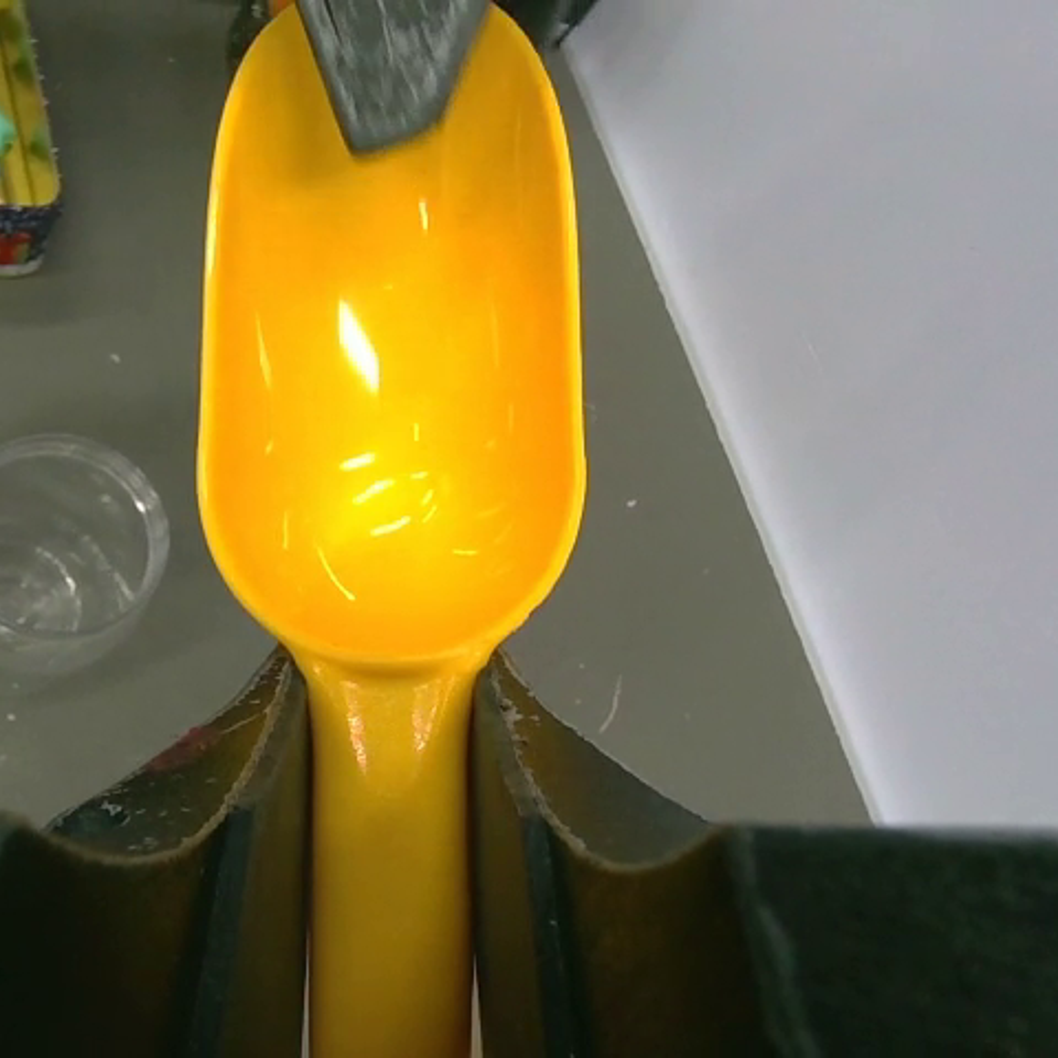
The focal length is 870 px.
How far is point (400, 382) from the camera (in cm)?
14.5
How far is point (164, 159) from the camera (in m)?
0.45
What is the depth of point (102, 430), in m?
0.39
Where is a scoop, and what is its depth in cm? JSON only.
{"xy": [391, 446], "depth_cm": 14.2}
